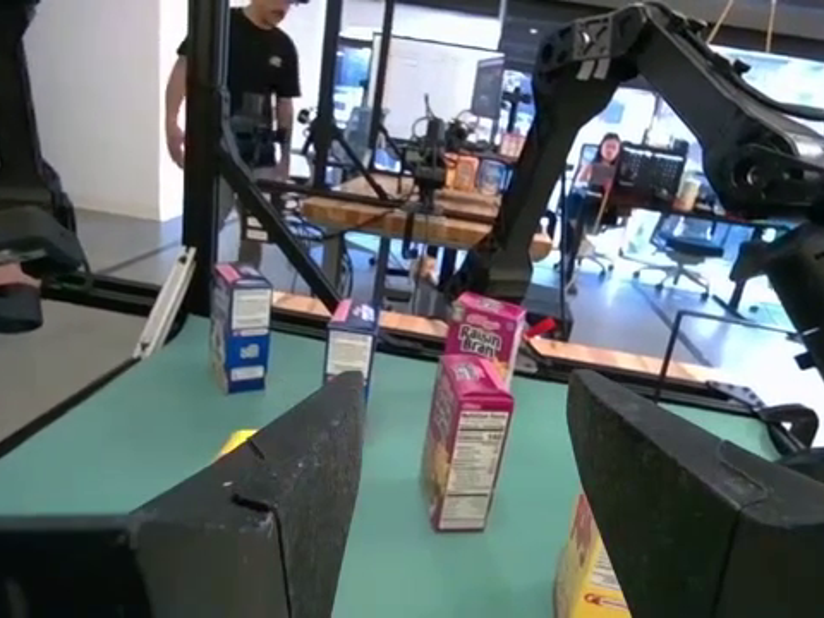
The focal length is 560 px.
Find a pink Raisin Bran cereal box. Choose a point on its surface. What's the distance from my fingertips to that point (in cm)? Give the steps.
Where the fingertips would meet: pixel (484, 401), depth ≈ 10.9 cm
Pink Raisin Bran cereal box: pixel (471, 404), depth ≈ 39.9 cm
Forward = object depth - fingertip depth = 39.9 - 10.9 = 29.0 cm
Right of the fingertips ≈ 1.9 cm
Down from the fingertips ≈ 5.2 cm
Straight-line distance = √(forward² + right² + down²) = √(29.0² + 1.9² + 5.2²) = 29.5 cm
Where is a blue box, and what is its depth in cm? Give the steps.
Location: (237, 308)
Opposite edges: (242, 265), (242, 390)
Apparent size = 390 - 265 = 125 px
True size ≈ 13.3 cm
Distance from the camera = focal length × true size / apparent size = 560 × 13.3 / 125 = 59.6 cm
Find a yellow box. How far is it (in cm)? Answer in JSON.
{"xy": [596, 593], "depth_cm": 31.8}
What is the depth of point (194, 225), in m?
0.705
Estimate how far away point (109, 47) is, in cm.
382.9
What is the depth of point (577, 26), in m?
0.498
